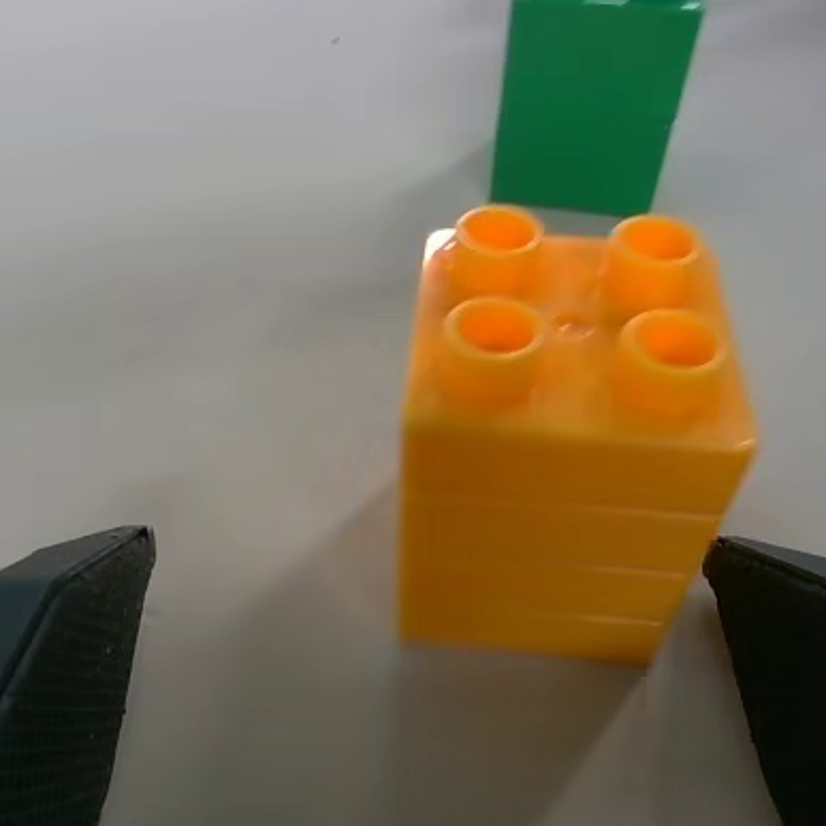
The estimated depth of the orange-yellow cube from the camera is 7.7 centimeters.
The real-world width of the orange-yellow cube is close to 3.1 centimeters.
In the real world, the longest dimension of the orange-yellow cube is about 4.8 centimeters.
